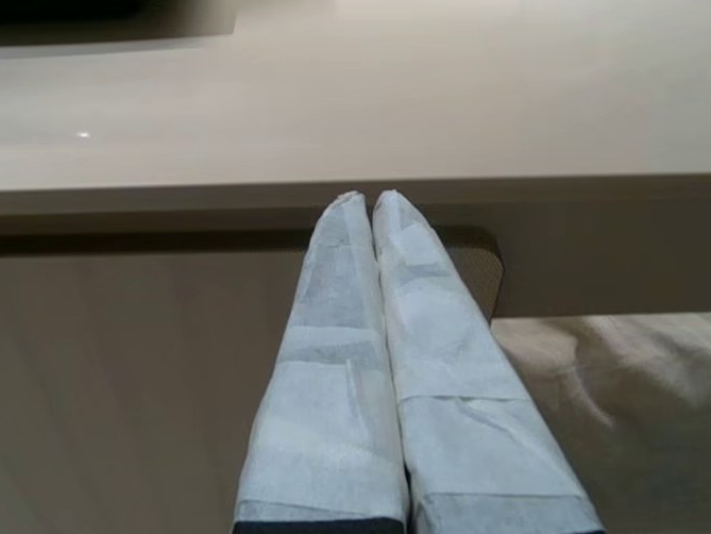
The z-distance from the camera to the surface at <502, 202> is 32 cm.
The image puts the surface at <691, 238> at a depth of 34 cm.
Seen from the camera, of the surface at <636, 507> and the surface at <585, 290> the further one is the surface at <636, 507>.
